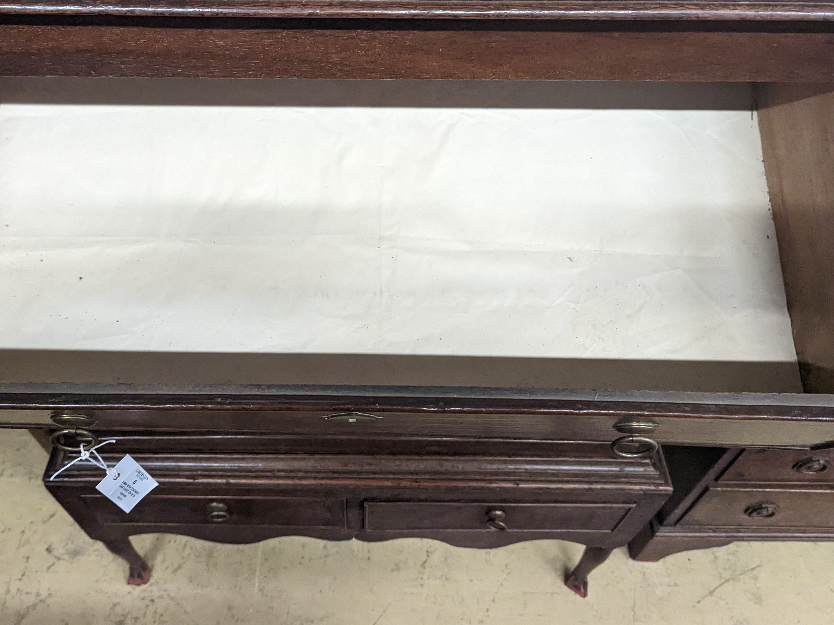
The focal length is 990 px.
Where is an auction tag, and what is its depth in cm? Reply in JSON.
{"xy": [127, 484], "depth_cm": 105.0}
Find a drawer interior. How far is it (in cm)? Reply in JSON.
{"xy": [360, 238], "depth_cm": 121.8}
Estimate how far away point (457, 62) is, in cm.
97.3
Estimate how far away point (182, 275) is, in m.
1.194
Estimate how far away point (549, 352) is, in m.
1.142
